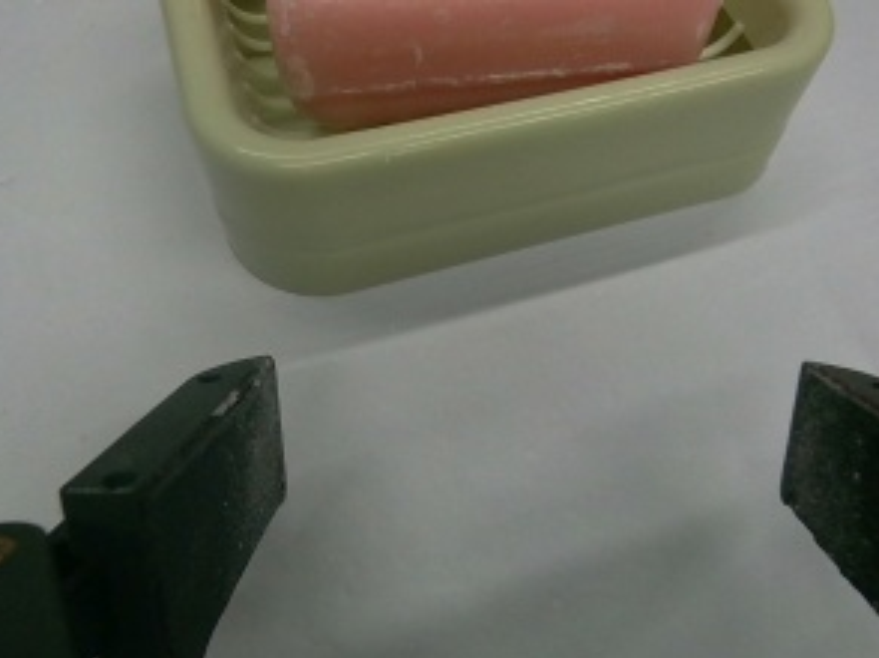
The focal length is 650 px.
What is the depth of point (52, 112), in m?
0.14
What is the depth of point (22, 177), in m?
0.14
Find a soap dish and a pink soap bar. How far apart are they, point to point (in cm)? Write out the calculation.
Soap dish: pixel (509, 180), depth ≈ 11.6 cm
Pink soap bar: pixel (479, 46), depth ≈ 10.7 cm
Gap in the image plane ≈ 2.1 cm
Depth gap = 11.6 - 10.7 = 0.9 cm
Distance = √(gap in the image plane² + depth gap²) = √(2.1² + 0.9²) = 2.3 cm
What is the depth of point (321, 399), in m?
0.12
